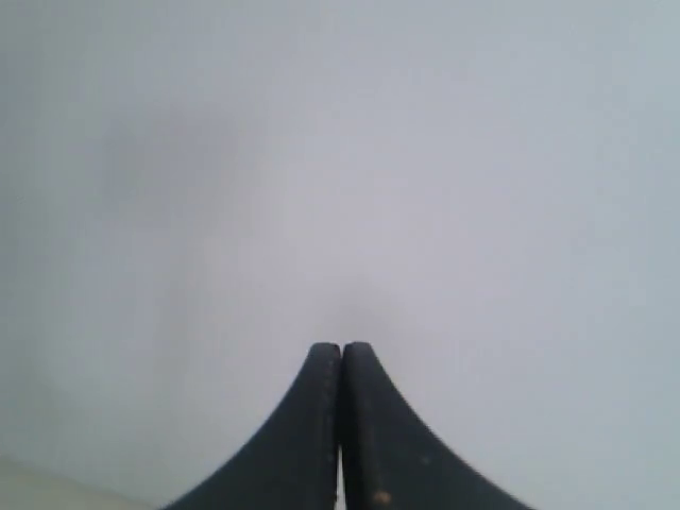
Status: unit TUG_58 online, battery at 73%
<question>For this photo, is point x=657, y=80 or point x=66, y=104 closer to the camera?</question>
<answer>Point x=657, y=80</answer>
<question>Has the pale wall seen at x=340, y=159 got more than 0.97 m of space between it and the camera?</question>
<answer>No</answer>
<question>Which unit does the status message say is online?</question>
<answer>TUG_58</answer>
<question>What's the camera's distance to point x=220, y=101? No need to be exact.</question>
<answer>0.56 m</answer>
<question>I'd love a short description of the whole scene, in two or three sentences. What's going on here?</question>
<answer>Most of the view is a smooth, pale grey surface, probably a wall, with soft shading toward the left. Two dark gripper fingers meet in a point at the bottom centre. A small patch of a light beige surface shows in the lower left corner.</answer>
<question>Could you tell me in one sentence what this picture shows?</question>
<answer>A dark, pointed gripper rises from the bottom of the view in front of a plain, pale, blurry background that looks like a wall.</answer>
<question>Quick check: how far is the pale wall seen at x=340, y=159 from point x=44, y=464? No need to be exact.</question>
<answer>0.52 m</answer>
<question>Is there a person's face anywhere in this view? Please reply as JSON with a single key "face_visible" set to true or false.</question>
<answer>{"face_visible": false}</answer>
